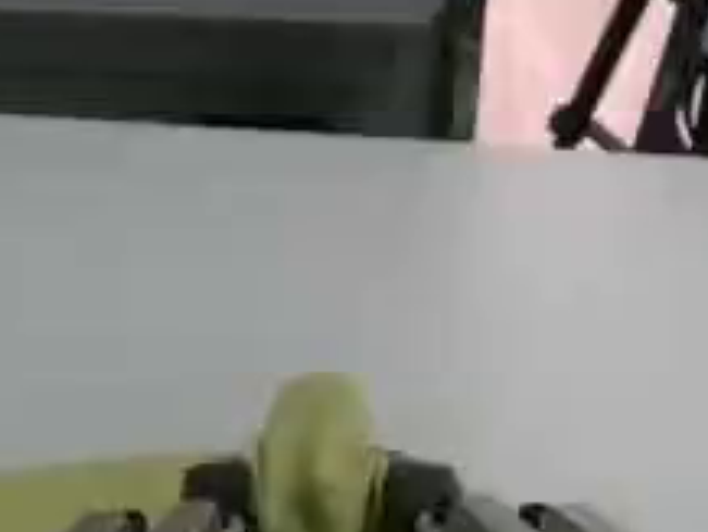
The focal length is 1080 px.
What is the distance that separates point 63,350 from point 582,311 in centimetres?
13.6

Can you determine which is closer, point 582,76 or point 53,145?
point 53,145

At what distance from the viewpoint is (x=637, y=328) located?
28.5cm

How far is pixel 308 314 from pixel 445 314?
0.036 metres

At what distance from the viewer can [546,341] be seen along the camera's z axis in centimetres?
27.9

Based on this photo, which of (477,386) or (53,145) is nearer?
(477,386)

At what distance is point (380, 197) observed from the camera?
34.6 cm

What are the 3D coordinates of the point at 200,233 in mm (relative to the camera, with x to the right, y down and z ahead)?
(-46, -10, 323)

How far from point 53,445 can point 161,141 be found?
0.549 ft

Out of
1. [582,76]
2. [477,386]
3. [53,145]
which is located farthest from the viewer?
[582,76]

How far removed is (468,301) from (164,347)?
0.270 feet

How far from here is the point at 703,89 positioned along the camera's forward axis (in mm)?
868

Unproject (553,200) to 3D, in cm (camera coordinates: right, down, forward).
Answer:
(6.3, -2.1, 34.9)

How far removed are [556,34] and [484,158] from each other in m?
0.885

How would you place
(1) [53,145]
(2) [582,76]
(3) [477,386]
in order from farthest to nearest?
1. (2) [582,76]
2. (1) [53,145]
3. (3) [477,386]

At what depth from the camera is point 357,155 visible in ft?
1.235

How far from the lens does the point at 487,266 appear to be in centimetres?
31.2

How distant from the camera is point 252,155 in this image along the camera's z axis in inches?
14.75

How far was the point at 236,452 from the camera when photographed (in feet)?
0.780

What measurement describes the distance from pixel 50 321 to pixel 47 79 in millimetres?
971

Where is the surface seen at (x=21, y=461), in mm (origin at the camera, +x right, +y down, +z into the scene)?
(-73, 42, 231)

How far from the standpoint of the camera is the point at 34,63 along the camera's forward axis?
46.38 inches
